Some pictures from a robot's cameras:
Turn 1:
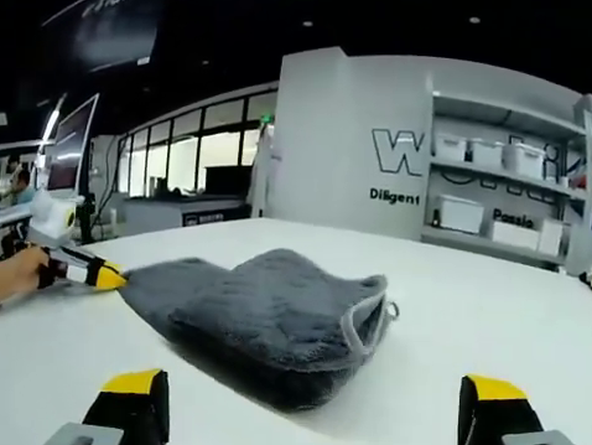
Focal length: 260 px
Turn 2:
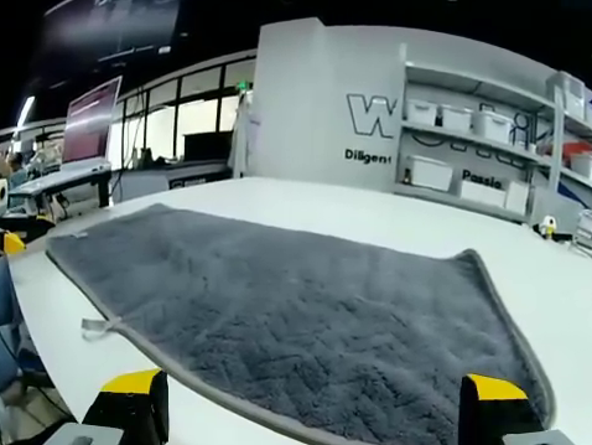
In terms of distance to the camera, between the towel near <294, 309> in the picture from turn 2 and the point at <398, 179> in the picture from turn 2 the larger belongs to the point at <398, 179> in the picture from turn 2.
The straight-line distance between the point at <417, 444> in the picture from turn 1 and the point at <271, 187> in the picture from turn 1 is 2.91 m.
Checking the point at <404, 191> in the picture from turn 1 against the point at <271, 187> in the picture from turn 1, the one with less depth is the point at <404, 191> in the picture from turn 1.
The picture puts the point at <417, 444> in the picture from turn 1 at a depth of 0.11 m.
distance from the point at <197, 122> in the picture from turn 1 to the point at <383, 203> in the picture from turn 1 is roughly 3.67 m
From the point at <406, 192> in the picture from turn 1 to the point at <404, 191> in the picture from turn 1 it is 0.03 m.
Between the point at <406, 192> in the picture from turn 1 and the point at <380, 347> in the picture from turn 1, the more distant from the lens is the point at <406, 192> in the picture from turn 1.
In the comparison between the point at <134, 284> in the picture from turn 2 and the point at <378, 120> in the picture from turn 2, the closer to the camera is the point at <134, 284> in the picture from turn 2.
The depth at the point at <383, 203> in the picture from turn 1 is 2.58 m.
